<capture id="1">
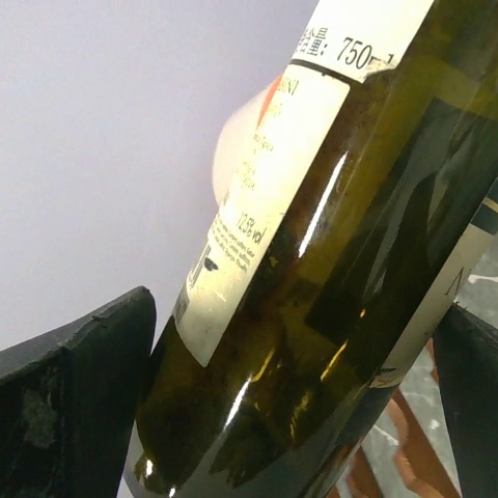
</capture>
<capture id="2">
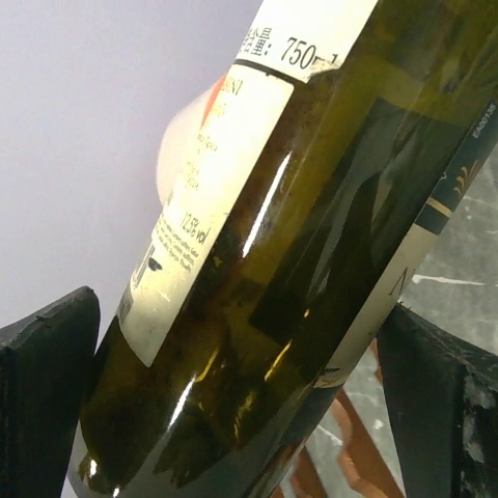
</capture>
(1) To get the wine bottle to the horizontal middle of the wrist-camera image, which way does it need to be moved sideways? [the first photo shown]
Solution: Left.
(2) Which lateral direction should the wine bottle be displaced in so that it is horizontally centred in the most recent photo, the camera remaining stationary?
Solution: Left.
